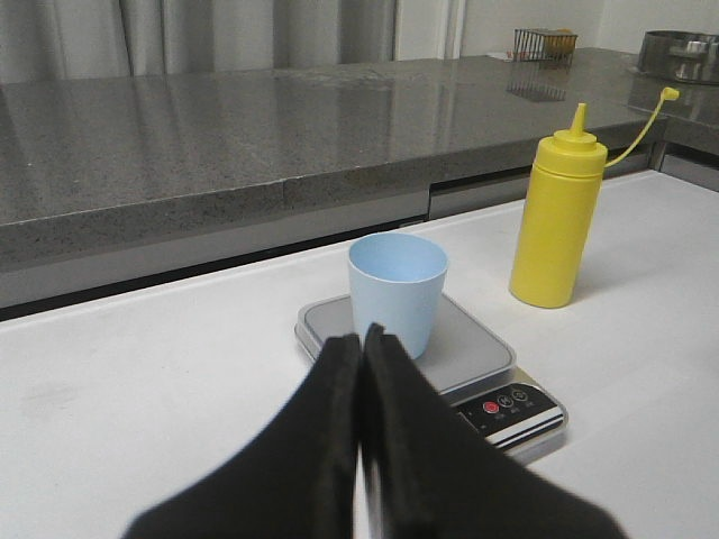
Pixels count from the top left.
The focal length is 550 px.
The scene depth at the point at (352,73) is 1.192 metres.
A string stretched from the point at (657,399) to the point at (684,286) would measure 0.215 metres.
Taking depth into account, the point at (564,389) and the point at (352,73) are 0.898 metres apart.
The scene depth at the point at (633,190) is 0.880 metres.
The point at (657,399) lies at roughly 0.456 metres from the camera.
The point at (642,330) lies at roughly 0.541 metres from the camera.
From the look of it, the point at (564,389) is 0.463 metres from the camera.
